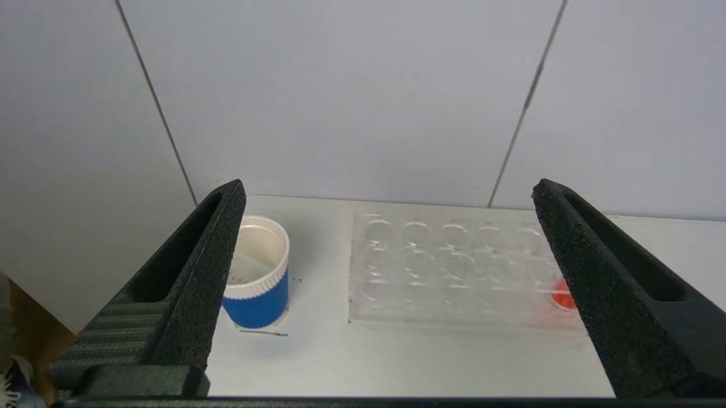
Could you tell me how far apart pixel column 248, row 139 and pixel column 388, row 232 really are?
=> 20.5 cm
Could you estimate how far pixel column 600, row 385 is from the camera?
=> 33.3 cm
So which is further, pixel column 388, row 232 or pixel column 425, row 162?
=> Pixel column 425, row 162
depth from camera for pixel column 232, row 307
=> 32.2 cm
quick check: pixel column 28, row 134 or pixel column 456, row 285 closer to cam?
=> Pixel column 456, row 285
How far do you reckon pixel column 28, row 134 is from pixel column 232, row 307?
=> 37.2 cm
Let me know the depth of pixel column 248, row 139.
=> 43.3 cm
